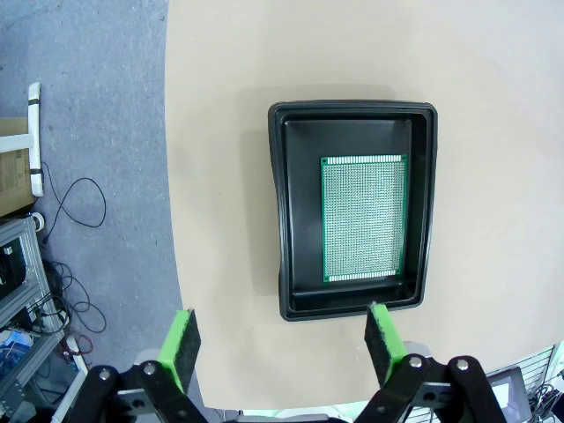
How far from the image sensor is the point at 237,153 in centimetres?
26.5

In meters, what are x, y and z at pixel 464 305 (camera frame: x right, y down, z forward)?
(0.218, 0.107, 0.328)

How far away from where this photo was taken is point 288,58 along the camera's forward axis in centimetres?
24.5

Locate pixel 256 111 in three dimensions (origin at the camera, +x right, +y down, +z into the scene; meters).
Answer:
(-0.021, -0.087, 0.256)

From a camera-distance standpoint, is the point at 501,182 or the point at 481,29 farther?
the point at 501,182

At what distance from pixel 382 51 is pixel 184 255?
26.0cm

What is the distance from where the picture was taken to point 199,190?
272 millimetres

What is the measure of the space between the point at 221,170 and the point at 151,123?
946 millimetres

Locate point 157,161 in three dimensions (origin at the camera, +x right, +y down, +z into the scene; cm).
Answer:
(-46.1, -19.9, 110.2)

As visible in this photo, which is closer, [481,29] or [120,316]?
[481,29]

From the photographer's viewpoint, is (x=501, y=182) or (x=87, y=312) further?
(x=87, y=312)

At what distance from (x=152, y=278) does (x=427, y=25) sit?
1280 millimetres

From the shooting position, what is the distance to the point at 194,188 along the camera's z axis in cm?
27.1

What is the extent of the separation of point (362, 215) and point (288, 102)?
124 millimetres

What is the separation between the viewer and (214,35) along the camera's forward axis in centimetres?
23.5

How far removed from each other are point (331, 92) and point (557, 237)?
36.4cm

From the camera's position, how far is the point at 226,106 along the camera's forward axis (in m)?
0.253

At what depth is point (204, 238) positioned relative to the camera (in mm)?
284

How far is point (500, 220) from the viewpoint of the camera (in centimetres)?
30.0

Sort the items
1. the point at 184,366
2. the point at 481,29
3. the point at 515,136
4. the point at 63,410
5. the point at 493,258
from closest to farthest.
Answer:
the point at 184,366 < the point at 481,29 < the point at 515,136 < the point at 493,258 < the point at 63,410

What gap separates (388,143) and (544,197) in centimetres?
23.5

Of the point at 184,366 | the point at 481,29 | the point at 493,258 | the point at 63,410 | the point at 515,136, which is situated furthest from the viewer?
the point at 63,410

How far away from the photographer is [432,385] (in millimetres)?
86
